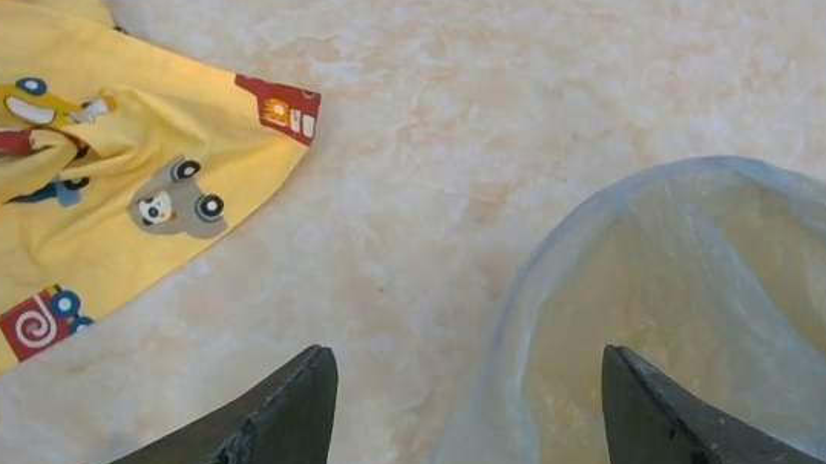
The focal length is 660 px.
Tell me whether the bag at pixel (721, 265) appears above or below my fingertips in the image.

above

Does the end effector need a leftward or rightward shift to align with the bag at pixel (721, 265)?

right

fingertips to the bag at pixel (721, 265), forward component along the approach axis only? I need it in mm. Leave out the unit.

105

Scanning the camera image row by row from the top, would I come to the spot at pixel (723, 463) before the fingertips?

no

